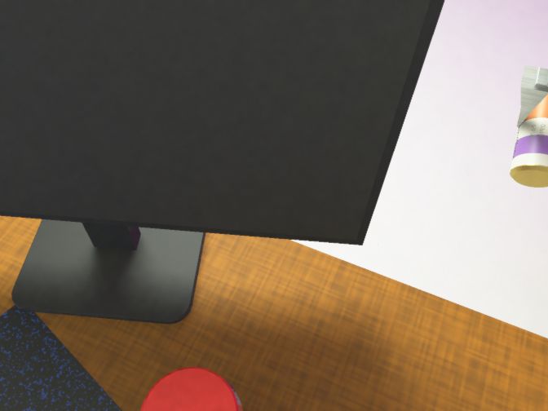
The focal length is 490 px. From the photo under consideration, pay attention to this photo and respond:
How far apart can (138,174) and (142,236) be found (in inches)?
6.96

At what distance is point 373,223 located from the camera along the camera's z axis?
1.517 m

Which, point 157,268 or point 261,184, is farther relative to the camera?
point 157,268

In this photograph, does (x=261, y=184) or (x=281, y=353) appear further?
(x=281, y=353)

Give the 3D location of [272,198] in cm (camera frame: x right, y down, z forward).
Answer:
(-0.1, -0.7, 49.8)

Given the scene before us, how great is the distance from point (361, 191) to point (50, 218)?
13.94 inches

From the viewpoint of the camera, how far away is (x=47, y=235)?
636 mm

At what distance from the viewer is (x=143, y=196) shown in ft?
1.682

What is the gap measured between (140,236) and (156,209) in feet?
0.411

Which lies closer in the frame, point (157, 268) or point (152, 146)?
point (152, 146)

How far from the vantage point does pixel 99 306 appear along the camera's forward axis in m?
0.581

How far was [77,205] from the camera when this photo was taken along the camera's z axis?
0.535m

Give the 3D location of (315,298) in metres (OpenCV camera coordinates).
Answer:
(0.050, 0.114, 0.606)

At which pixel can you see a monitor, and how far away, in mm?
(152, 130), 430 mm

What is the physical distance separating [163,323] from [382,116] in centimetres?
35.1

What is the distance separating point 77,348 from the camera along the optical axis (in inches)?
22.07

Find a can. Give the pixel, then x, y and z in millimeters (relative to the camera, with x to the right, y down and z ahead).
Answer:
(542, 142), at (306, -72, 572)

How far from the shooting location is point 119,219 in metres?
0.552

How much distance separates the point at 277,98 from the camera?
0.390m
